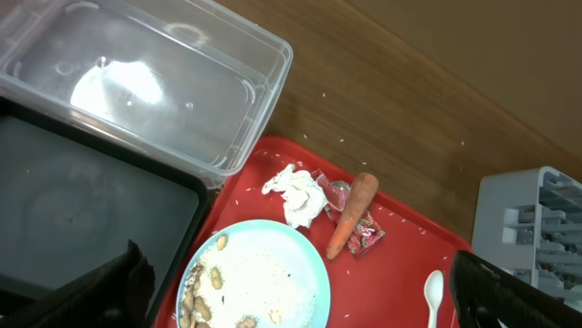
Operator: Homework: in the wrist camera image, how far above or below the gripper axis is the red tray at (x=378, y=280) in centimetres? Answer in a sentence.
Robot: The up/down move of the end effector in its own frame that lines it up with the red tray at (x=378, y=280) is 28.3 cm down.
Operator: Check: the orange carrot at (x=365, y=184) lies to the left of the end effector? Answer yes or no.
Robot: no
Operator: How far do the fingertips need to slide left or right to match up with the plate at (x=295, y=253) in centimetres? Answer in a sentence.
Robot: The arm's lateral step to align the jaws with the plate is 0.8 cm left.
Operator: For the next grasp on the black tray at (x=87, y=195), shift left or shift right? Answer in a sentence.
Robot: The side of the gripper that the black tray at (x=87, y=195) is on is the left.
Operator: What's the approach distance from the fingertips to the orange carrot at (x=365, y=184) in centimetres? Answer in a sentence.
Robot: Counting only the direction the gripper points, the orange carrot at (x=365, y=184) is ahead of the jaw tips by 30.0 cm.
Operator: Does the red tray at (x=378, y=280) appear on the right-hand side relative to the gripper? Answer yes or no.
Robot: yes
Operator: Quick one: depth of the white tissue in centimetres? Answer in a sentence.
Robot: The estimated depth of the white tissue from the camera is 40.9 cm.
